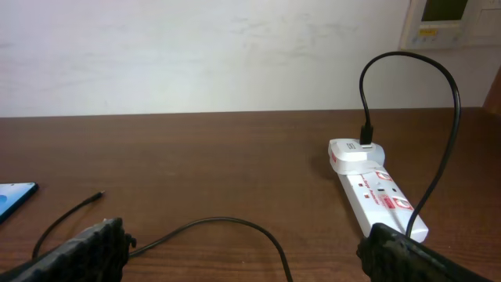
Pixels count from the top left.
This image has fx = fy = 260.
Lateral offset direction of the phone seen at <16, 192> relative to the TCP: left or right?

Should be left.

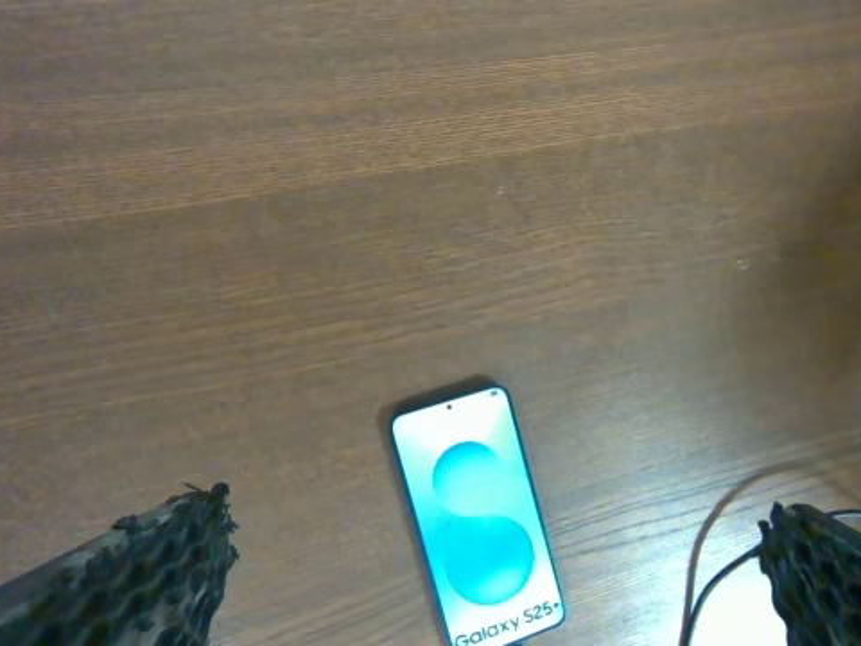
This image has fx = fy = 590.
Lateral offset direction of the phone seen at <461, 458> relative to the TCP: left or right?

Should be left.

